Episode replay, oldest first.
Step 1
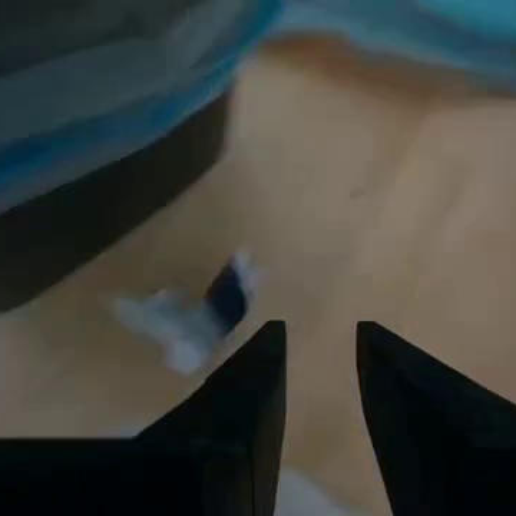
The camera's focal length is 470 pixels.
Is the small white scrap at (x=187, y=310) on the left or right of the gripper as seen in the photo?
left
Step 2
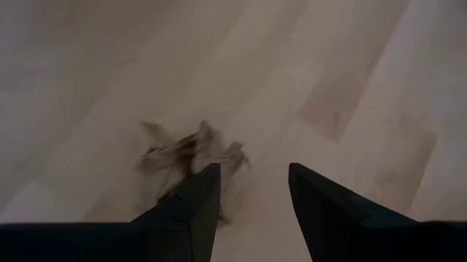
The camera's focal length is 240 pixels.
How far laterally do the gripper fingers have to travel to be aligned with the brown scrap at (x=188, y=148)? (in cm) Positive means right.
-4.4
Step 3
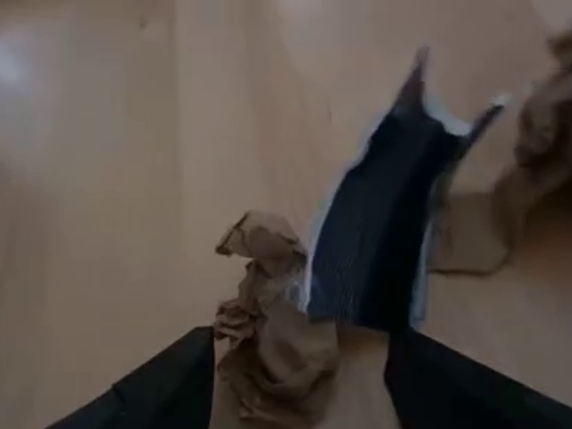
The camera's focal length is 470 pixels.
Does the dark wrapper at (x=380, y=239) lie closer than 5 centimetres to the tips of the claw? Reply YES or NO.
YES.
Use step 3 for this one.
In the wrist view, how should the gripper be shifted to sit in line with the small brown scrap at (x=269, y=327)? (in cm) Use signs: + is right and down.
(-0.9, -0.7)
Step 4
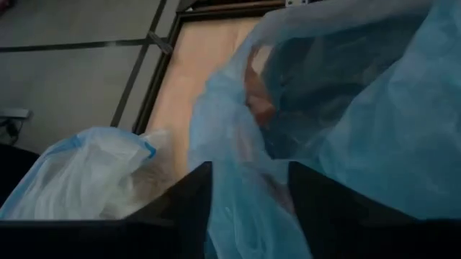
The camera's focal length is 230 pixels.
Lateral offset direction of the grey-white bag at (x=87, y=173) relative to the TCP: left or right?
left
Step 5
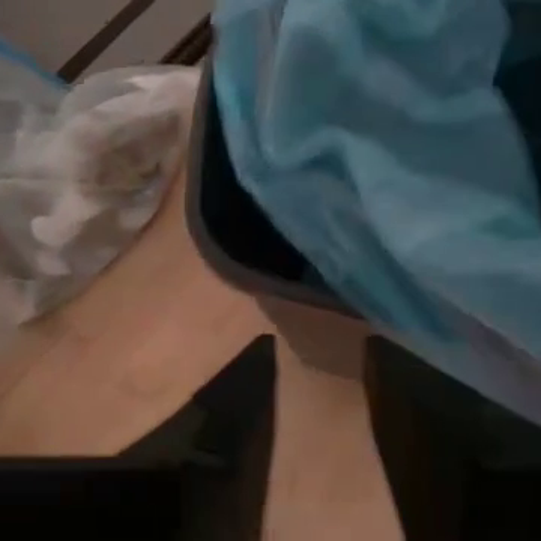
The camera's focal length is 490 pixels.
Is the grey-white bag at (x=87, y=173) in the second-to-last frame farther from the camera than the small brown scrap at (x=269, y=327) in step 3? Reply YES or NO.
YES.
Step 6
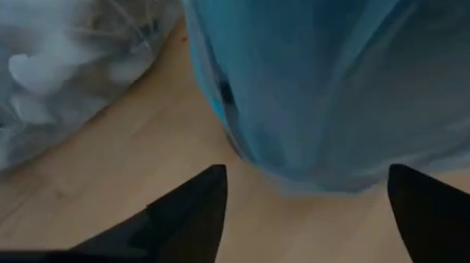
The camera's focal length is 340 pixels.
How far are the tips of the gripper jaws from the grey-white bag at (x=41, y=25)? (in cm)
25.5
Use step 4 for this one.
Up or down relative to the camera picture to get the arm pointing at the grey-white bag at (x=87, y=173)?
down
